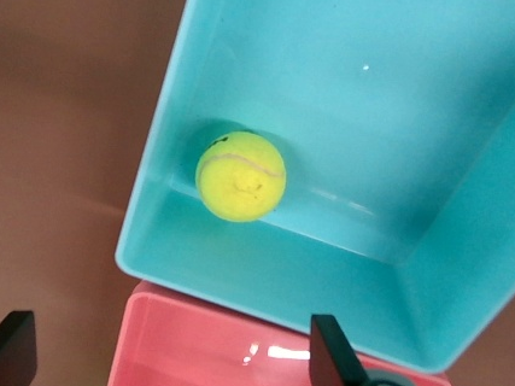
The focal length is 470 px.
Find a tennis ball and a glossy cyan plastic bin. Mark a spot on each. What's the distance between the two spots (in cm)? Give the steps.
Tennis ball: pixel (241, 170), depth: about 30.8 cm
Glossy cyan plastic bin: pixel (386, 21), depth: about 29.9 cm
Offset in the image plane: about 13.4 cm
Depth offset = 30.8 - 29.9 = 0.9 cm
Straight-line distance = sqrt(offset in the image plane^2 + depth offset^2) = sqrt(13.4^2 + 0.9^2) = 13.4 cm
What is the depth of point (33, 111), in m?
0.369
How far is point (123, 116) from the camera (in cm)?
35.9
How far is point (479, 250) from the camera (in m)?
0.311
